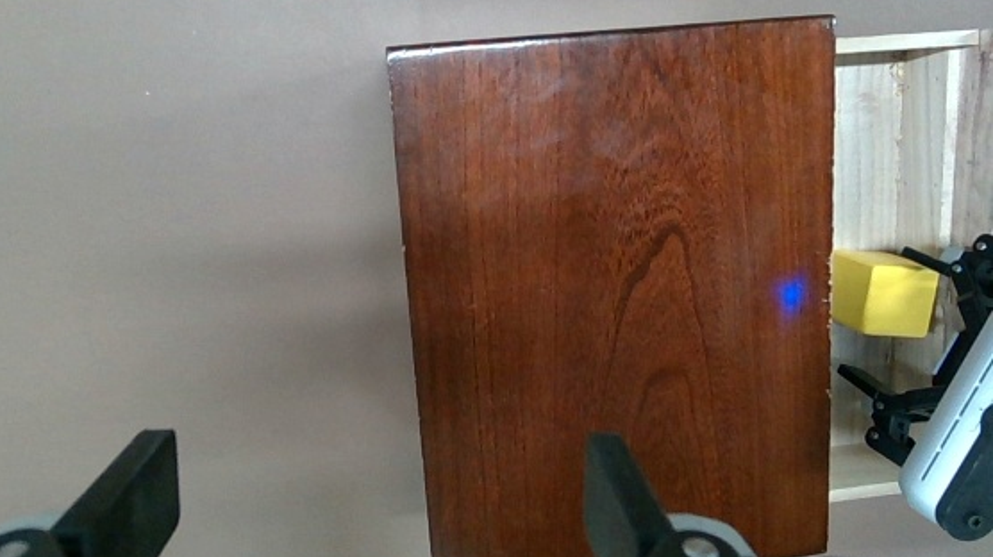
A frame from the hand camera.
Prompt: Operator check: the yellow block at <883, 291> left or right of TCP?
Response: right

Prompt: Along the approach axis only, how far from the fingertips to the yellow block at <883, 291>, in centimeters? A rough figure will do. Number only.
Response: 29

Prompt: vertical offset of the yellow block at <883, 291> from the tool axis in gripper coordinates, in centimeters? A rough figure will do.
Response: down by 3

